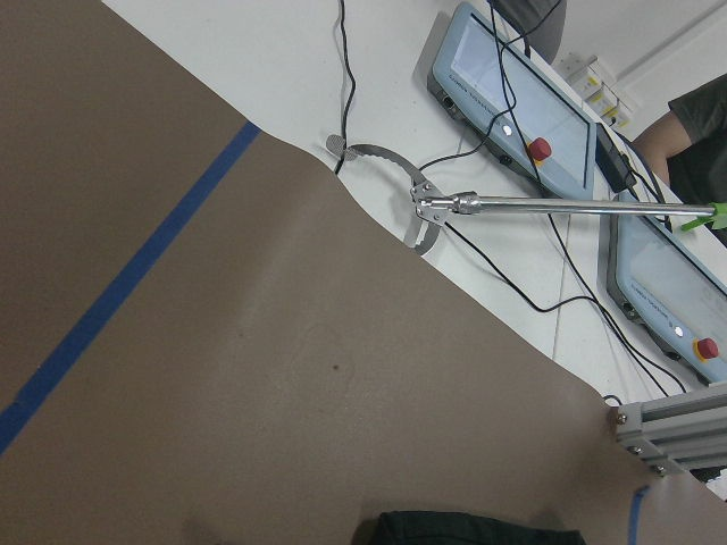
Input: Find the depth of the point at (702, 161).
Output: The point at (702, 161) sits about 1.221 m away.
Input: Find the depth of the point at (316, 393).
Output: The point at (316, 393) sits about 0.296 m away.
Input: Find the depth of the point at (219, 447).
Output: The point at (219, 447) sits about 0.255 m away.
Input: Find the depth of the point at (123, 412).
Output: The point at (123, 412) sits about 0.237 m away.
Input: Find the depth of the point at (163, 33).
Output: The point at (163, 33) sits about 0.471 m away.
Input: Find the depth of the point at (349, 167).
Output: The point at (349, 167) sits about 0.539 m away.
